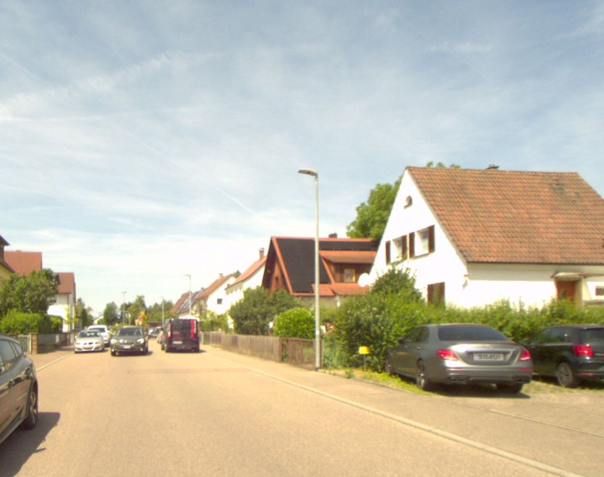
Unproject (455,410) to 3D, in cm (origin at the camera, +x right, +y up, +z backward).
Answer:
(264, -313, -914)

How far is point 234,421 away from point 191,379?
6126mm

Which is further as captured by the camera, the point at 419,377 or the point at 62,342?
the point at 62,342

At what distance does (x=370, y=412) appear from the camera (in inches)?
352

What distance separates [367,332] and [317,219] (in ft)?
12.5

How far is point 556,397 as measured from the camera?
1137 centimetres

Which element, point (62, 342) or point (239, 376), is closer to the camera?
point (239, 376)

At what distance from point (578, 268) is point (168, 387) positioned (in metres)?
18.9

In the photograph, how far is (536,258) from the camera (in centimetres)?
2316

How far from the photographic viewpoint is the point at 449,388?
988 cm

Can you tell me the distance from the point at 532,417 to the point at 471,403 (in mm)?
1537

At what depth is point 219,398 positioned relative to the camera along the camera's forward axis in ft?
33.6

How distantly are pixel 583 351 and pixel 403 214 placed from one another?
50.7 feet

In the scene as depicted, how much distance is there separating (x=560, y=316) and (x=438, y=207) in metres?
8.62

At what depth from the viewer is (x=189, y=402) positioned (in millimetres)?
9547

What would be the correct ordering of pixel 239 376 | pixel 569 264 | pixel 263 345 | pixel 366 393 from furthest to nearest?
pixel 569 264, pixel 263 345, pixel 239 376, pixel 366 393

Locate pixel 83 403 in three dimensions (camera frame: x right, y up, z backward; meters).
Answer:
(-4.66, -3.48, -9.11)

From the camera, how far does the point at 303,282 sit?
40.2 meters

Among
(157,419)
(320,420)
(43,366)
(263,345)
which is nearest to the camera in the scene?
(157,419)

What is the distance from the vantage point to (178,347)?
82.9 ft

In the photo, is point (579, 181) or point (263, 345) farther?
point (579, 181)

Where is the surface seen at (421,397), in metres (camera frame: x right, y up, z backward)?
(2.38, -3.35, -10.48)

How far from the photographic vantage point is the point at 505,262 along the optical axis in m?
22.3
